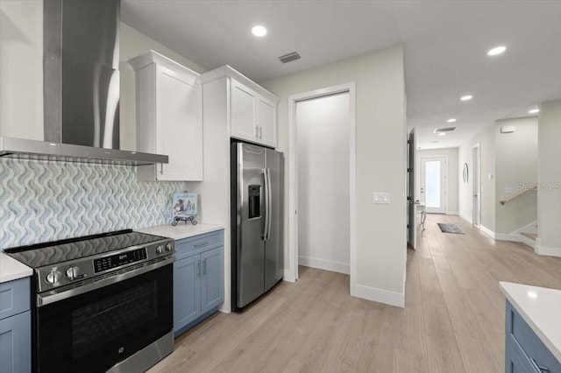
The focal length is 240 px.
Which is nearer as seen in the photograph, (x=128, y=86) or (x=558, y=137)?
(x=128, y=86)

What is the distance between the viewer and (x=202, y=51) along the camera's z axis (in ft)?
8.93

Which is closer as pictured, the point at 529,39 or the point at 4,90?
the point at 4,90

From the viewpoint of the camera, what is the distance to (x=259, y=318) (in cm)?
239

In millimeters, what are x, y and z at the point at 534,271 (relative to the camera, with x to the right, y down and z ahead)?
(3827, 1289, 3623)

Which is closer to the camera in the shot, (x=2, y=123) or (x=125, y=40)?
(x=2, y=123)

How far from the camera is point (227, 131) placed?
2463 millimetres

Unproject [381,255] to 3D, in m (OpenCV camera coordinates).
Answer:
(1.13, 0.77, 2.68)

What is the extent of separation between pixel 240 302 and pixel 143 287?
1061mm

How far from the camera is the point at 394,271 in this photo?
8.57ft

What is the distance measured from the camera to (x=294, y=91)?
10.6 ft

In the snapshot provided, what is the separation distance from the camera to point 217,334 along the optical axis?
2.14m

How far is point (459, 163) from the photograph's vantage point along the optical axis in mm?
9359

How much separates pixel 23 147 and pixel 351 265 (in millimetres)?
2959

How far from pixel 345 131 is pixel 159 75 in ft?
8.27

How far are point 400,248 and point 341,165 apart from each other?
58.9 inches

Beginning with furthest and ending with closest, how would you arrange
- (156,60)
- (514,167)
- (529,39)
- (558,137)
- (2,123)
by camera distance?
1. (514,167)
2. (558,137)
3. (529,39)
4. (156,60)
5. (2,123)

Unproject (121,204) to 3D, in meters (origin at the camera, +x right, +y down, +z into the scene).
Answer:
(-1.45, 0.16, 2.20)

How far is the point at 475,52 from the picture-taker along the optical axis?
279 centimetres

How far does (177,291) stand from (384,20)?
3010 millimetres

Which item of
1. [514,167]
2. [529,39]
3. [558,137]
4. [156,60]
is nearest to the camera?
[156,60]

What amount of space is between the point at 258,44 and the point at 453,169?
10090 millimetres

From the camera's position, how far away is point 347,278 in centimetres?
337
